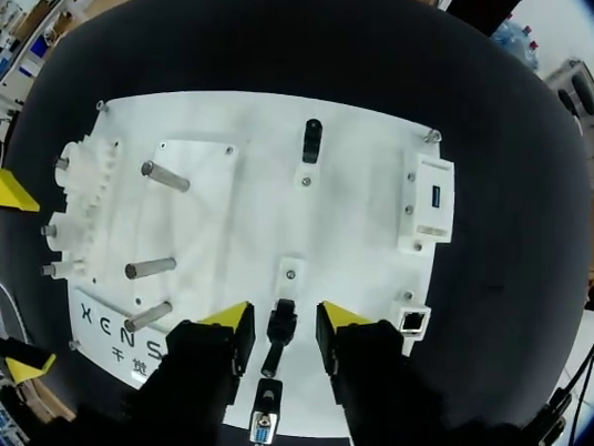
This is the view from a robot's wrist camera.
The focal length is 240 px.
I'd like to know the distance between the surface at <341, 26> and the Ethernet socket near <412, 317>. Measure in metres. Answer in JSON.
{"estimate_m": 0.237}

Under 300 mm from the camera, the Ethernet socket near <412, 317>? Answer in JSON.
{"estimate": true}

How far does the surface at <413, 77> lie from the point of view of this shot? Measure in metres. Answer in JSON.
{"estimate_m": 0.149}

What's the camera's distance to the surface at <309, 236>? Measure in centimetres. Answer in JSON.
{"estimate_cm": 13.6}

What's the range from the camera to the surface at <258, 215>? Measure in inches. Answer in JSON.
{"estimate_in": 5.4}

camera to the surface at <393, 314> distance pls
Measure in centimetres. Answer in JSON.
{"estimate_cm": 13.0}

